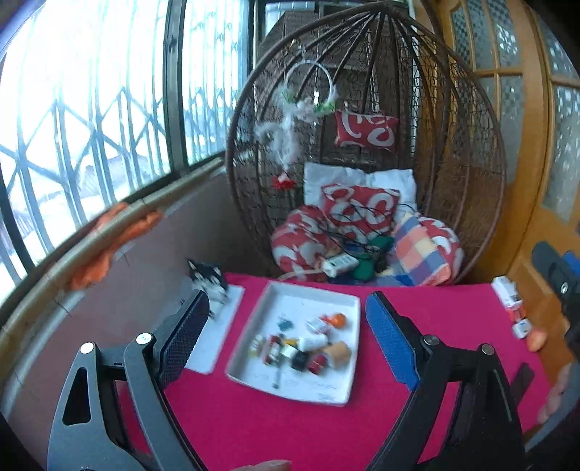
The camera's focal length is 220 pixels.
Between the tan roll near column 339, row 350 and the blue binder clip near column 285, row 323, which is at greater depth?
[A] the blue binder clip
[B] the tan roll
A

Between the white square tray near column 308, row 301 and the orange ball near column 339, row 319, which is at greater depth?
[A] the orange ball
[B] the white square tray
B

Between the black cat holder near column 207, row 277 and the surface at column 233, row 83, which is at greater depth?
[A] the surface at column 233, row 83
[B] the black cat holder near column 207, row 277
A

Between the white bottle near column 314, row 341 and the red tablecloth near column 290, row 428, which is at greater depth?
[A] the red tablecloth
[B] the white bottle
B

